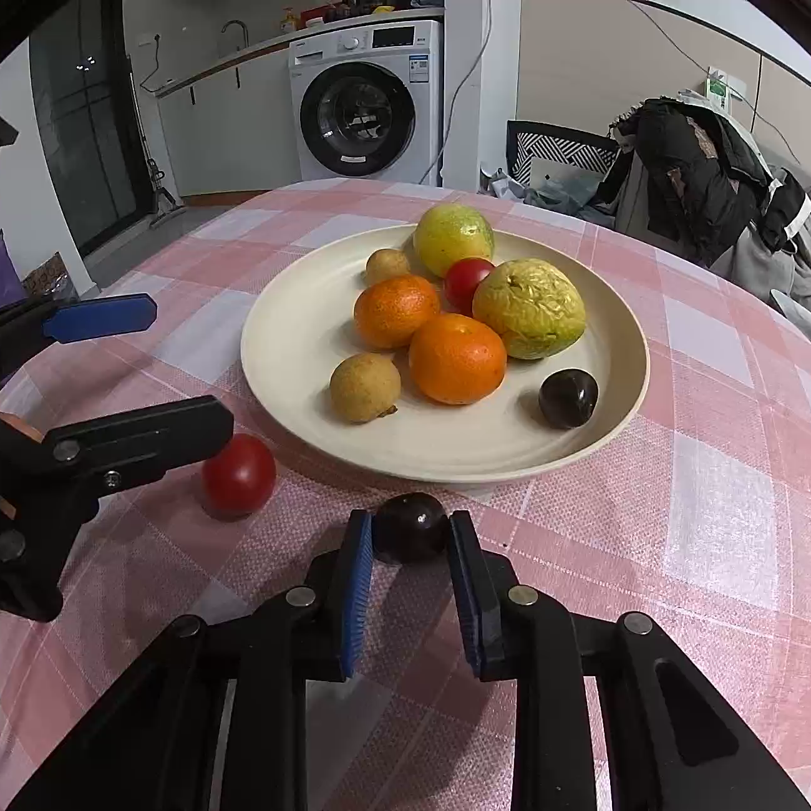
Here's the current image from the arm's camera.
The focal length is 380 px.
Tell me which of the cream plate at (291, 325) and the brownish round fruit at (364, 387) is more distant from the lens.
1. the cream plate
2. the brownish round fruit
1
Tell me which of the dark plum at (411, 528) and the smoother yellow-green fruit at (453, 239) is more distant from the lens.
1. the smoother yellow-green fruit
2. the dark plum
1
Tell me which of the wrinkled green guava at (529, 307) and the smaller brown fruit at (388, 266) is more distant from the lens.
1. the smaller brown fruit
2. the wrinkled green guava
1
